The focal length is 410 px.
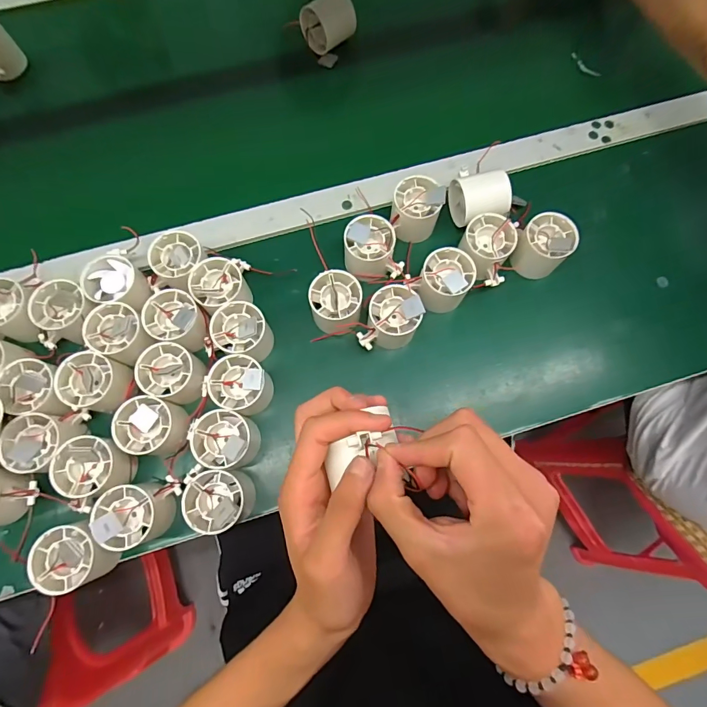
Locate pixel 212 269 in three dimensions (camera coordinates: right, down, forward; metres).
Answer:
(-0.146, -0.087, 0.427)

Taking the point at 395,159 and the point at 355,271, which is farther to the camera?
the point at 395,159

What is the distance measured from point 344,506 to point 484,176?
38.6cm

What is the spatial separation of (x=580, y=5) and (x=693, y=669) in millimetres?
1580

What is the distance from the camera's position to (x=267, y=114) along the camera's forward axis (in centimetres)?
99.2

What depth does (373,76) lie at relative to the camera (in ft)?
3.17

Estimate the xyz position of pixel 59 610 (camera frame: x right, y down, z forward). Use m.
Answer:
(-0.474, 0.414, 0.665)

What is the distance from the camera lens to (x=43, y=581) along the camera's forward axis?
1.144 ft

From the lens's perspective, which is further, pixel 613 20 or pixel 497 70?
pixel 497 70

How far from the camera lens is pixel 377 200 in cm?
50.0

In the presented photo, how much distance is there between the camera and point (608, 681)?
0.28m

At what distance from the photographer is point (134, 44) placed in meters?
0.84

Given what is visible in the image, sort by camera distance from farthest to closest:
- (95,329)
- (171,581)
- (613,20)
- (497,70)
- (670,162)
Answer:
(171,581) > (497,70) > (613,20) > (670,162) > (95,329)

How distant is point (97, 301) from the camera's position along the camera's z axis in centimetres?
41.1

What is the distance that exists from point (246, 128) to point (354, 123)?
0.26 meters

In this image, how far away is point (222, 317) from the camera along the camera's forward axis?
1.362ft

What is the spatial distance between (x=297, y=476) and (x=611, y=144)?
0.56 m

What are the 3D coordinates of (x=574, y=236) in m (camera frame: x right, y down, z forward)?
(0.233, -0.123, 0.434)

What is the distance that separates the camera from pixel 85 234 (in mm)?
821

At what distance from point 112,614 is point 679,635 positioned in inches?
59.01

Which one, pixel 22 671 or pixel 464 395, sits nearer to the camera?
pixel 464 395

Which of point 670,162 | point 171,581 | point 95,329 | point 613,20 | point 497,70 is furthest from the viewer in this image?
point 171,581

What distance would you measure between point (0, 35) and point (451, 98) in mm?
794
